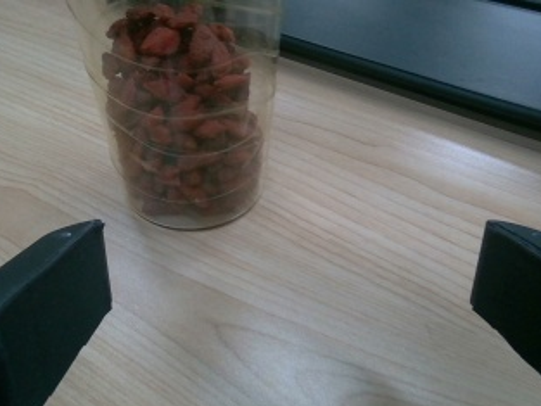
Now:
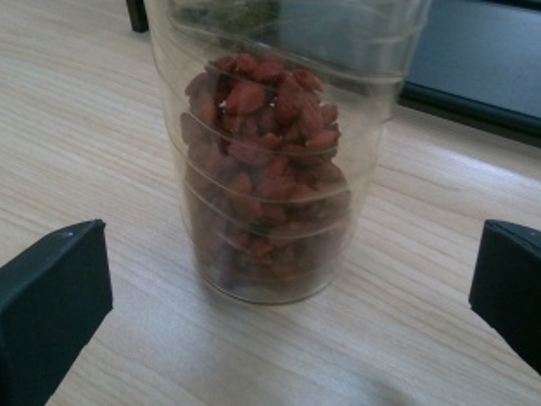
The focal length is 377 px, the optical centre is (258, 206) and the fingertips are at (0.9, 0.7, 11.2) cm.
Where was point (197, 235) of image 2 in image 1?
[123, 167]
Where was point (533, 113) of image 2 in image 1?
[450, 82]
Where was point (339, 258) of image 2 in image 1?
[255, 194]
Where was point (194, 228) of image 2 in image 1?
[119, 160]
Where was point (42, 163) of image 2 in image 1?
out of view
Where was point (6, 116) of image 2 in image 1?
out of view
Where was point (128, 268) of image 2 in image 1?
[66, 201]
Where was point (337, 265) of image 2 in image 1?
[253, 200]
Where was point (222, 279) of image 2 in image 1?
[145, 207]
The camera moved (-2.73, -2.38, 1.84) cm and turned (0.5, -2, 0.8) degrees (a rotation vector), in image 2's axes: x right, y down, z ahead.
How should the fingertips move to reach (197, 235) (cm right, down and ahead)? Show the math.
In image 1: (123, 167)
Lens distortion: small
With the camera's turn undone = (123, 167) rotated by (-0.5, 2, -0.8) degrees = (137, 173)
Shift in y = 173 - 235 = -62 px
Pixels from centre = 173 - 206 = -33 px
Depth = (focal length × move down - pixels from centre × move ahead) / shift = (377 × (-2.38) - (-33) × 1.84) / (-62) = (-897.26 - (-60.72)) / (-62) = -836.54 / (-62) = 13.5 cm
Right of the camera = (x - centre x) × depth / focal length = (197 - 258) × 13.5 / 377 = -2.2 cm
Down from the camera = (y - centre y) × depth / focal length = (235 - 206) × 13.5 / 377 = 1.0 cm
Offset = (right, down, depth) - fingertips = (-2.2, 1.0, 13.5) - (0.9, 0.7, 11.2) = (-3.1, 0.3, 2.3) cm
Between the fingers? no
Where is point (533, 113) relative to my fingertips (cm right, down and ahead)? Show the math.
In image 1: (450, 82)
Lens distortion: small
With the camera's turn undone = (450, 82) rotated by (-0.5, 2, -0.8) degrees = (465, 81)
Shift in x = 465 - 533 = -68 px
Pixels from centre = 465 - 258 = 207 px
Depth = (focal length × move right - pixels from centre × move ahead) / shift = (377 × (-2.73) - 207 × 1.84) / (-68) = (-1029.21 - 380.88) / (-68) = -1410.09 / (-68) = 20.7 cm
Right of the camera ≈ 15.3 cm
Down from the camera ≈ -5.2 cm
Offset = (right, down, depth) - fingertips = (15.3, -5.2, 20.7) - (0.9, 0.7, 11.2) = (14.4, -5.9, 9.5) cm
Between the fingers? no
